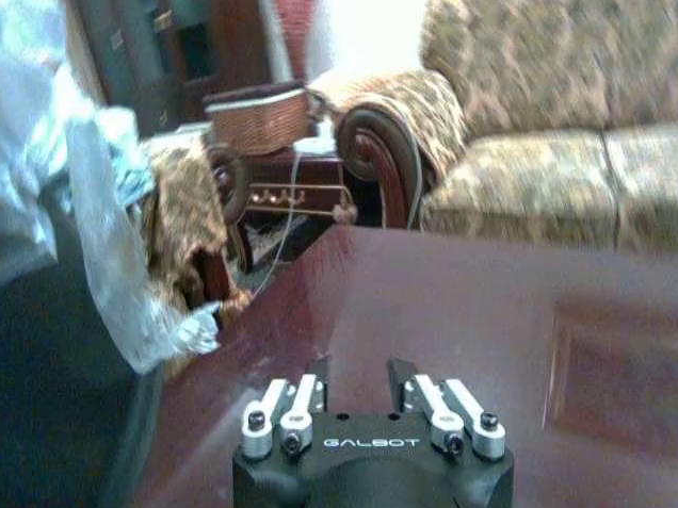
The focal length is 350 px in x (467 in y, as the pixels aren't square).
The range from the camera to the point at column 614, row 296 is 0.46 m.
Between the point at column 300, row 54 and the point at column 194, row 423, the greater distance from the camera belongs to the point at column 300, row 54.
The camera sees the point at column 225, row 76 at a depth of 2.07 m.
In camera coordinates, the point at column 279, row 343 has a depth of 0.51 m.
The camera's distance to the point at column 203, row 121 comes out to 2.25 m.
Taking depth into account, the point at column 614, row 296 and the point at column 300, row 54 are 1.89 m apart.
From where the picture was taken, the point at column 578, row 133 is about 1.27 m away.
